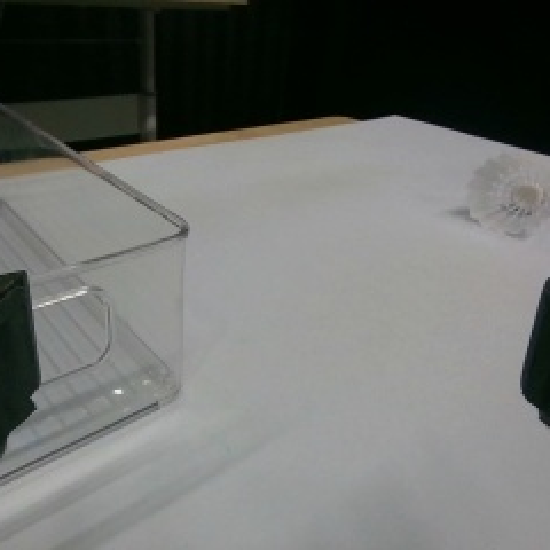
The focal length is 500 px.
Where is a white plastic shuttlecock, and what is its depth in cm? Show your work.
Location: (514, 184)
Opposite edges: (475, 177), (549, 214)
Size in pixels = √((549 − 475)² + (214 − 177)²) = 83 px
Physical size ≈ 6.2 cm
Depth = focal length × physical size ÷ size in pixels = 500 × 6.2 ÷ 83 = 37.3 cm
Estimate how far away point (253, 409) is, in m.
0.211
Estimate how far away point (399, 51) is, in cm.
109.9
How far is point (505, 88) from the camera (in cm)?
88.4
